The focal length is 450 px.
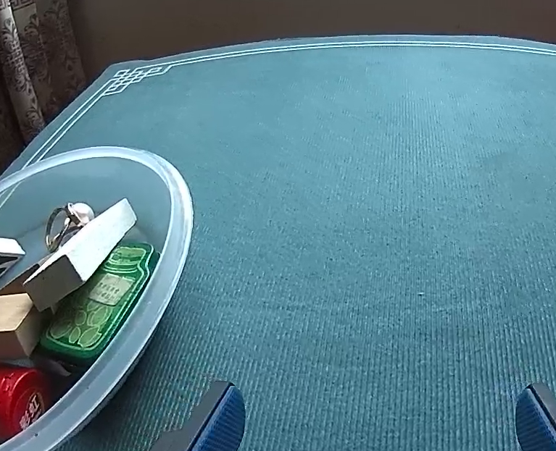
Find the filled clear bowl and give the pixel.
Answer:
(158, 300)

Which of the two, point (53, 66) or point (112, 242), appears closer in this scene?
point (112, 242)

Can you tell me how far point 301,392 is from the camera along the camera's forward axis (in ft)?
0.533

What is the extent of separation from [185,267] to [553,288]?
7.17 inches

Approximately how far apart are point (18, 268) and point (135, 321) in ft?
0.507

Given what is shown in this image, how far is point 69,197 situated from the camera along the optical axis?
0.940 ft

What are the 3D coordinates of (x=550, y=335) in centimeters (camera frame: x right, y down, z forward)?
(11.2, 4.5, 15.6)

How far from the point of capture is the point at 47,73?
0.737 metres

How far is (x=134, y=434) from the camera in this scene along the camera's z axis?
0.523 ft

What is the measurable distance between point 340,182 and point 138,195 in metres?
0.121

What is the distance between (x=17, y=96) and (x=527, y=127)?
2.599 feet

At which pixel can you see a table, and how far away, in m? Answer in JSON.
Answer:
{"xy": [449, 227], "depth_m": 0.217}

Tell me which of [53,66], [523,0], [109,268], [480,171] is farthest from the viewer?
[53,66]

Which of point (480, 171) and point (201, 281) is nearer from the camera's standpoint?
point (201, 281)

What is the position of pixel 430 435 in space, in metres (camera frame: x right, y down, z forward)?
(0.052, 0.075, 0.138)

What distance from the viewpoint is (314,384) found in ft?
0.539

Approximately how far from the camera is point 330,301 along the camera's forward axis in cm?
19.4

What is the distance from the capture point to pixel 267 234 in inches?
9.29

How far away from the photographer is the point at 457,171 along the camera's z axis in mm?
252
